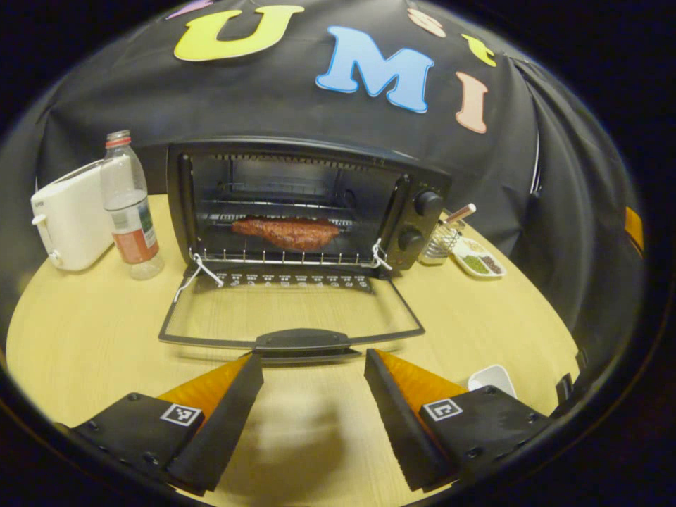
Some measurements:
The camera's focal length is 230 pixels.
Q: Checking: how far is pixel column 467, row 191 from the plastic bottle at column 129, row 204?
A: Around 992 millimeters, point to point.
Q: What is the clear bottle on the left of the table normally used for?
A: Holding a drink
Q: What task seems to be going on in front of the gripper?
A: Cooking food in a small oven
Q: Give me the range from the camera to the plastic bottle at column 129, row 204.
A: Maybe 178 millimeters.
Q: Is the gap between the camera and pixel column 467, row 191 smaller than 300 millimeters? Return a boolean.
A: false
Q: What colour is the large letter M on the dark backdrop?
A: Blue
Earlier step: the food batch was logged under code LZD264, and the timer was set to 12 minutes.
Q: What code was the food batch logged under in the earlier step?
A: LZD264
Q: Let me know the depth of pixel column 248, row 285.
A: About 280 millimeters.
